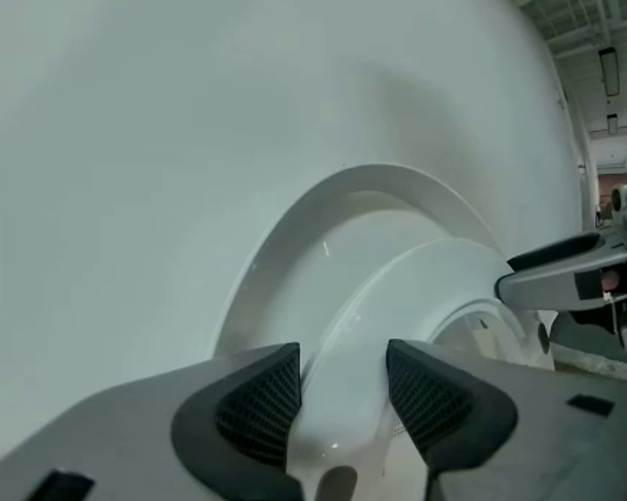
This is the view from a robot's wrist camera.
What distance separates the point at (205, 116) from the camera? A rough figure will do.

Around 187 mm.

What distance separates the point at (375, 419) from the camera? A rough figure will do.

Around 92 mm.

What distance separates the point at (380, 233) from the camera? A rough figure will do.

Around 214 mm.

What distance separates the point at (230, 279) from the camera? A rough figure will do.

Around 187 mm.

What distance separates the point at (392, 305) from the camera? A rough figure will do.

Around 100 mm.

